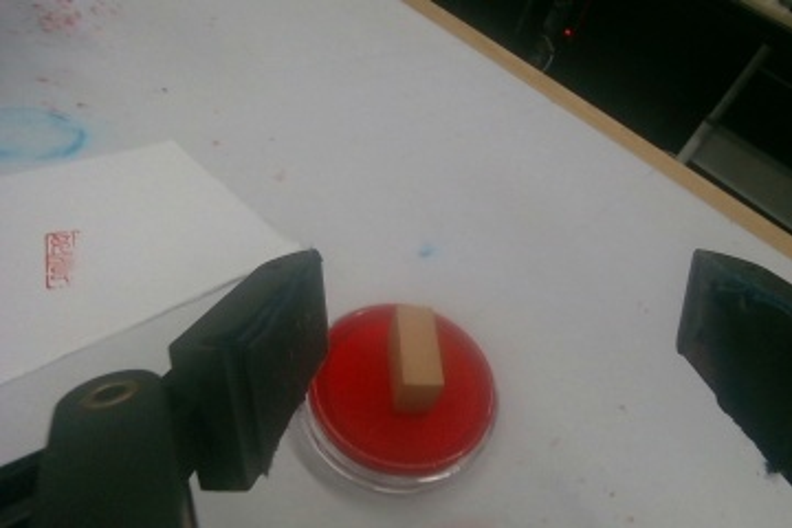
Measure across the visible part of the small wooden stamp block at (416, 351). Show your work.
Physical size ≈ 4.0 cm
Edges: (416, 306), (416, 412)
Apparent size = 412 − 306 = 106 px
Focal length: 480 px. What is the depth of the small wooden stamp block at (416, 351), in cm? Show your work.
Distance from the camera = focal length × physical size ÷ apparent size = 480 × 4.0 ÷ 106 = 18.1 cm
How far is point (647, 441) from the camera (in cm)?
22.8
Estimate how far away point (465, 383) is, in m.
0.200
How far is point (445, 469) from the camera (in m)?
0.175
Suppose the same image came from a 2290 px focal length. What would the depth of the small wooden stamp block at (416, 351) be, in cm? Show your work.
Distance from the camera = focal length × physical size ÷ apparent size = 2290 × 4.0 ÷ 106 = 86.4 cm
